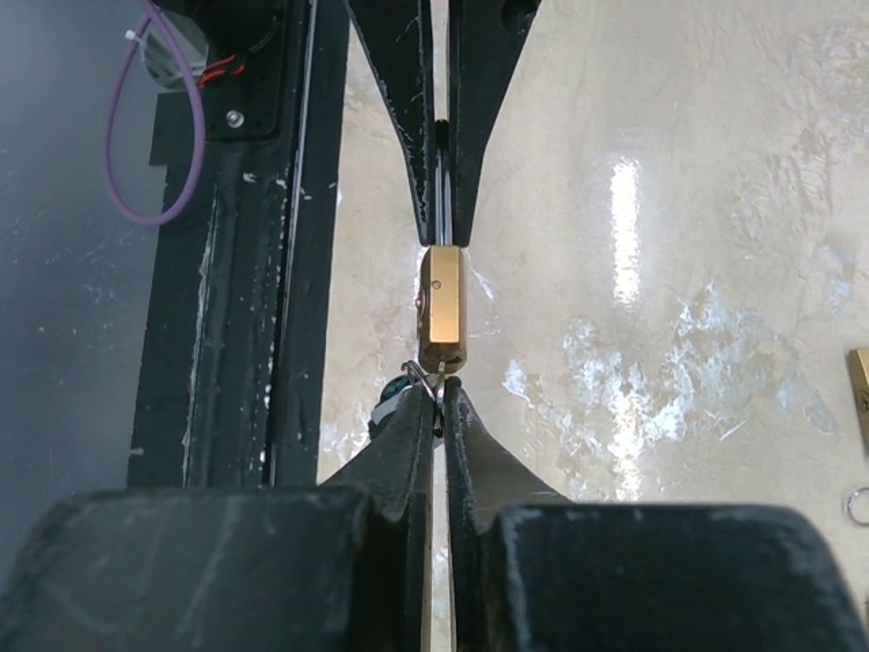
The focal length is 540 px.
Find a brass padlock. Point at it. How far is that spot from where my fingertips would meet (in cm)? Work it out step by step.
Where the fingertips would meet: pixel (440, 398), depth ≈ 14.9 cm
Brass padlock: pixel (439, 302), depth ≈ 13.1 cm
Ahead = object depth − fingertip depth = 13.1 − 14.9 = -1.8 cm
Right of the fingertips ≈ 0.0 cm
Down from the fingertips ≈ -2.6 cm
Total distance = √(ahead² + right² + down²) = √((-1.8)² + 0.0² + (-2.6)²) = 3.2 cm
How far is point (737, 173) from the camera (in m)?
0.359
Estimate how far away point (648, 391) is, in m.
0.348
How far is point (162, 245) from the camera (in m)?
0.432
